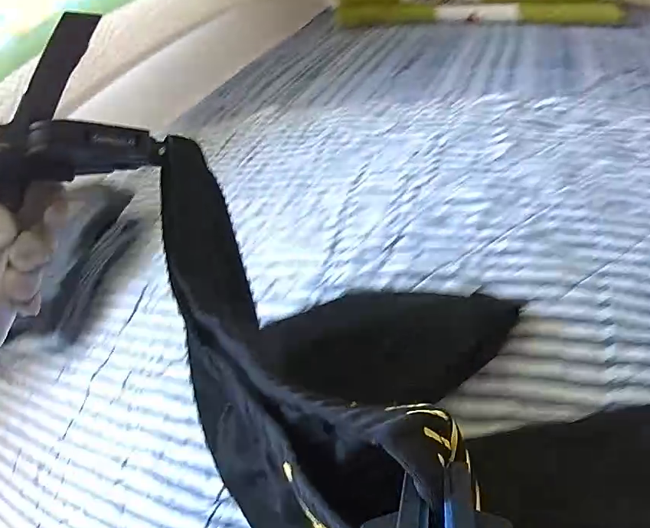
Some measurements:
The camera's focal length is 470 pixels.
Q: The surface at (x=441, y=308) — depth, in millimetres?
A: Around 366 millimetres.
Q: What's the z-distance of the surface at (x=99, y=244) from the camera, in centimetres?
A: Depth: 63.9 centimetres.
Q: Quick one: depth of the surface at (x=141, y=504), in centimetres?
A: Depth: 34.2 centimetres.
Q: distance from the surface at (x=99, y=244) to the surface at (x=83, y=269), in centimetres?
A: Looks like 4.9 centimetres.
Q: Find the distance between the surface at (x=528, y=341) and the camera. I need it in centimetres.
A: Approximately 34.0 centimetres.
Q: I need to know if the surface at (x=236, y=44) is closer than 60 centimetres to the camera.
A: no
